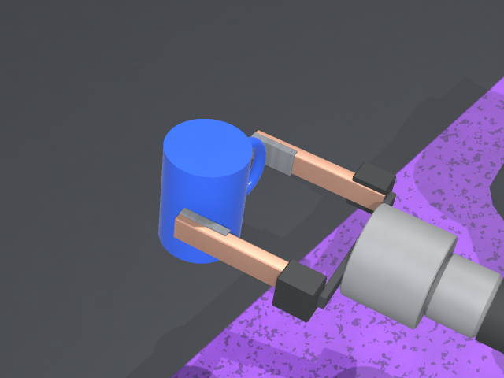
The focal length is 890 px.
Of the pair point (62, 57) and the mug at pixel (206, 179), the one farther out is point (62, 57).
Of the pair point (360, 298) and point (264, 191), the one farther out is point (264, 191).
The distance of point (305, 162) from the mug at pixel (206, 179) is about 109 mm.
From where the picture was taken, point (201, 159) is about 641 mm away.
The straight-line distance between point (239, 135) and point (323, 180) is 87 mm.
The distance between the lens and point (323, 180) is 710 mm.
